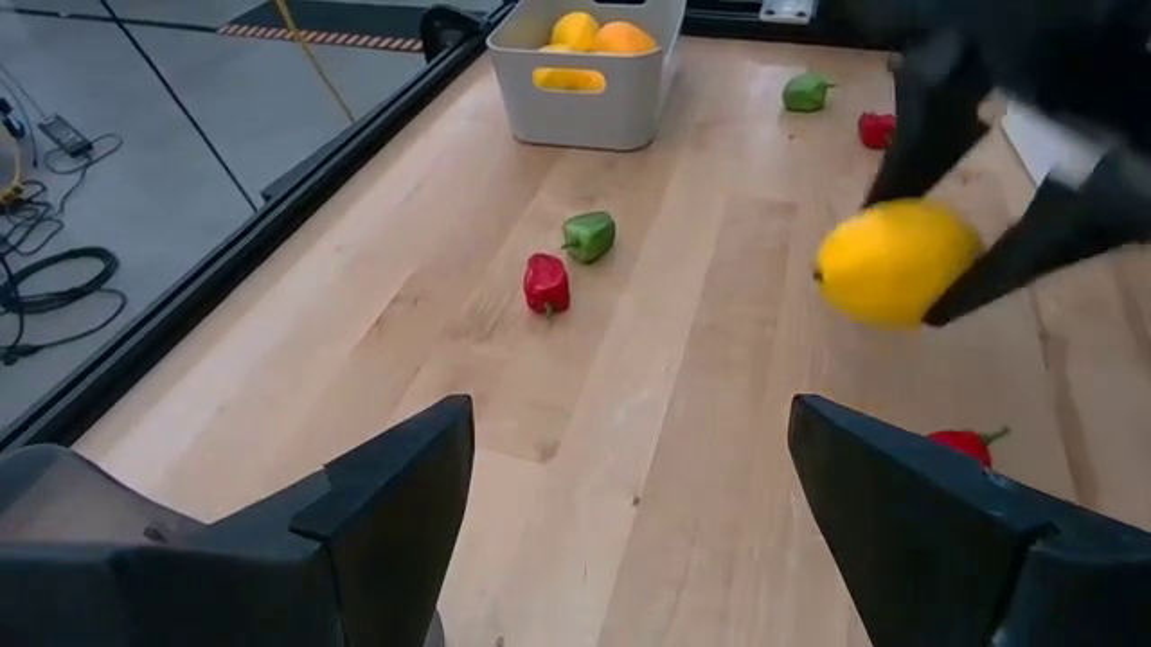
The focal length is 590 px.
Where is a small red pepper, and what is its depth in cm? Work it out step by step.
Position in the image: (545, 277)
Opposite edges: (546, 254), (546, 315)
Size in the image = 315 - 254 = 61 px
Actual size ~ 3.7 cm
Depth = focal length * actual size / size in the image = 590 * 3.7 / 61 = 35.8 cm
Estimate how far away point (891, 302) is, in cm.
23.9
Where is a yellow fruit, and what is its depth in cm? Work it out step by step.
Position in the image: (892, 257)
Opposite edges: (844, 312), (938, 205)
Size in the image = sqrt((938 - 844)**2 + (312 - 205)**2) = 142 px
Actual size ~ 5.7 cm
Depth = focal length * actual size / size in the image = 590 * 5.7 / 142 = 23.7 cm
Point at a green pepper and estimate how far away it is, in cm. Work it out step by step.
Position in the image: (588, 227)
Opposite edges: (589, 212), (589, 263)
Size in the image = 263 - 212 = 51 px
Actual size ~ 3.3 cm
Depth = focal length * actual size / size in the image = 590 * 3.3 / 51 = 38.2 cm
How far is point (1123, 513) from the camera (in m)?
0.257
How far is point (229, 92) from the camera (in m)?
2.701
